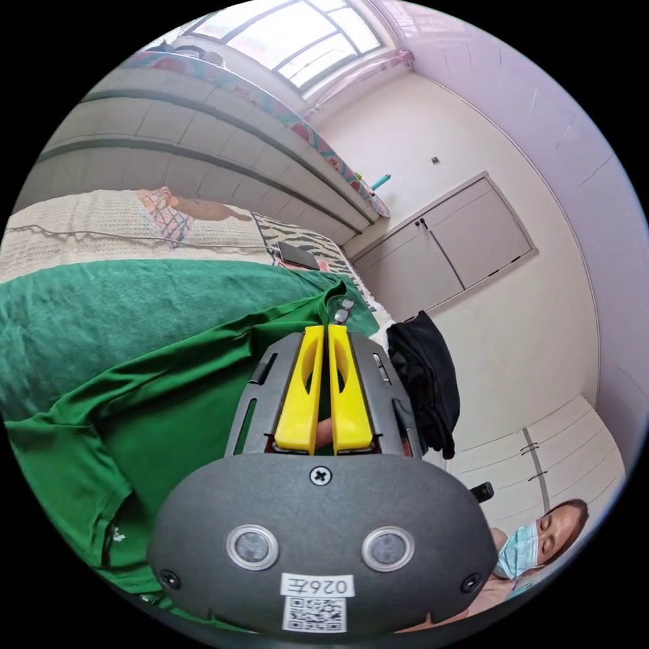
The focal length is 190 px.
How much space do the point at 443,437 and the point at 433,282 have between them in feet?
6.72

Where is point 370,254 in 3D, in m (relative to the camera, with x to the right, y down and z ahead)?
(0.570, -0.991, 2.352)

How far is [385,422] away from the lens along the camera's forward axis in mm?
67

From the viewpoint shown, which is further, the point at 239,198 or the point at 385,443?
the point at 239,198

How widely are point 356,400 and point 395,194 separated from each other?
2777 mm

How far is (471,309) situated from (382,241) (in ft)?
4.56

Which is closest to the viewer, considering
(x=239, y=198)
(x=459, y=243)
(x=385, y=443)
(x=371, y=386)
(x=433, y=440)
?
(x=385, y=443)

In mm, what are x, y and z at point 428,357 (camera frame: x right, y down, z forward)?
(297, 81, 507)

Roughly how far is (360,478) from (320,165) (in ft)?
5.30

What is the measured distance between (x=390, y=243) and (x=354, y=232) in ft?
1.59

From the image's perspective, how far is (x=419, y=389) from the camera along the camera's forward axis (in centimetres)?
50.2

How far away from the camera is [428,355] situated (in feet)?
1.69

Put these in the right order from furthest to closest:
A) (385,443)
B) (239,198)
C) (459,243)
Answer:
1. (459,243)
2. (239,198)
3. (385,443)

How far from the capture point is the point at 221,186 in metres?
0.89

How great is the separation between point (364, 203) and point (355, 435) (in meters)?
2.22

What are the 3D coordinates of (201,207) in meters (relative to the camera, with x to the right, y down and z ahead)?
(-0.289, -0.281, 0.325)

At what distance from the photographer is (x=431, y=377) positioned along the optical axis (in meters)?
0.48

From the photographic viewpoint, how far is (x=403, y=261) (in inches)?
85.59

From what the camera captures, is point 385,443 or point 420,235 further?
point 420,235

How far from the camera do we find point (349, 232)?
220.6 cm

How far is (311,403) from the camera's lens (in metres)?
0.08

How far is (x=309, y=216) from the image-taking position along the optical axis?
160.4 cm
